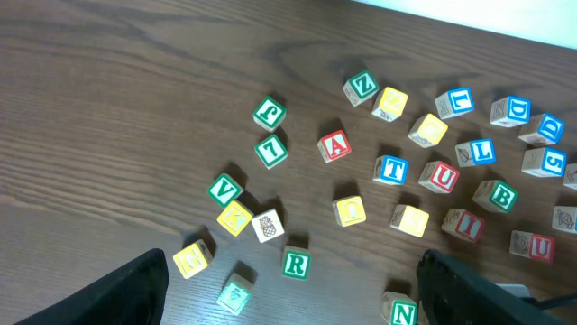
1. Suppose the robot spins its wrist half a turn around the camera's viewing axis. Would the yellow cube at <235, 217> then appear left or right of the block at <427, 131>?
right
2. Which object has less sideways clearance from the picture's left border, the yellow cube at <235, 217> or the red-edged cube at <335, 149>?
the yellow cube
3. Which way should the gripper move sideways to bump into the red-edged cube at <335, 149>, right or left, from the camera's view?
right
